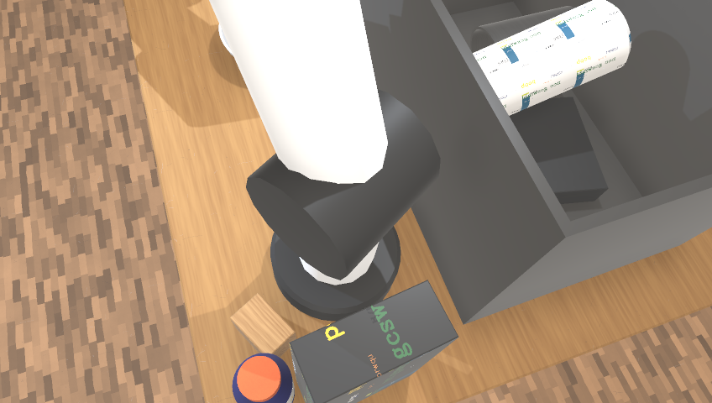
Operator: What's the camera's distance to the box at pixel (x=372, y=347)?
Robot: around 30.3 centimeters
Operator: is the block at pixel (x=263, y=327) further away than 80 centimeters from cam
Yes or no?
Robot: no
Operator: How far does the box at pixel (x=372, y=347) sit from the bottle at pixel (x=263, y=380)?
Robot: around 10.1 centimeters
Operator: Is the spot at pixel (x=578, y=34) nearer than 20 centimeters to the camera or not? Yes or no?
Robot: no
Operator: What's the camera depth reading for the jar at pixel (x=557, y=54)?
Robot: around 44.5 centimeters
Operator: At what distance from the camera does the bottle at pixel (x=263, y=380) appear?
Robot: around 35.8 centimeters
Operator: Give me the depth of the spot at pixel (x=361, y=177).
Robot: around 31.3 centimeters
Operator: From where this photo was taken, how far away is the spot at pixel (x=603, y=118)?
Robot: around 59.1 centimeters
